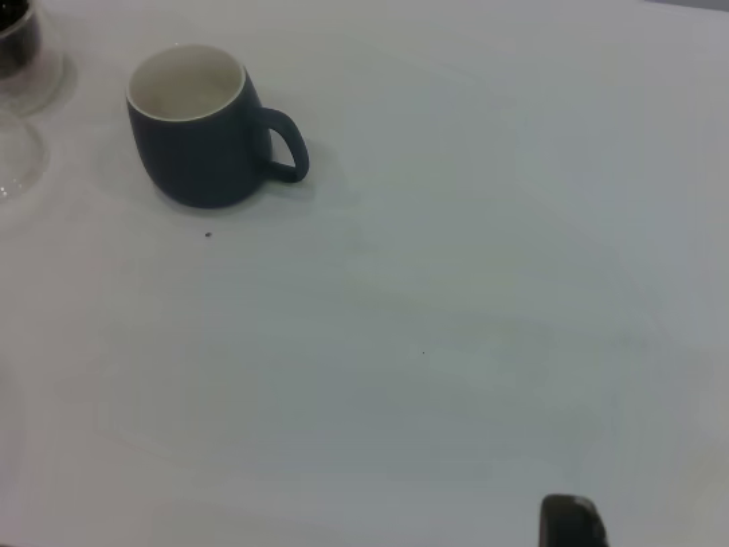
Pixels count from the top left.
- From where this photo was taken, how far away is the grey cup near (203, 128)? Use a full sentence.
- From the viewpoint of this photo, the grey cup near (203, 128) is 538 millimeters away.
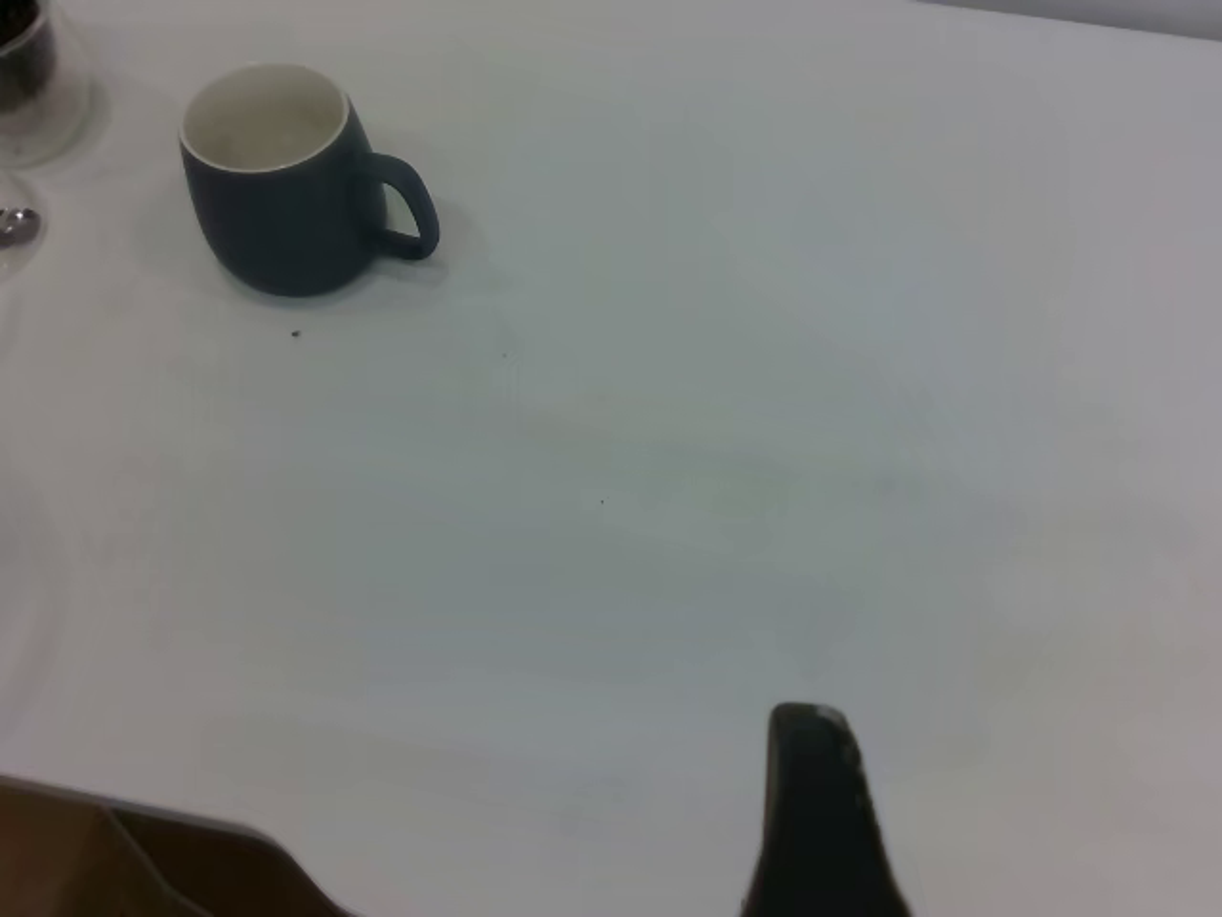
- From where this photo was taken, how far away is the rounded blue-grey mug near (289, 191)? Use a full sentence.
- From the viewpoint of this photo, the rounded blue-grey mug near (289, 191) is 542 millimeters away.
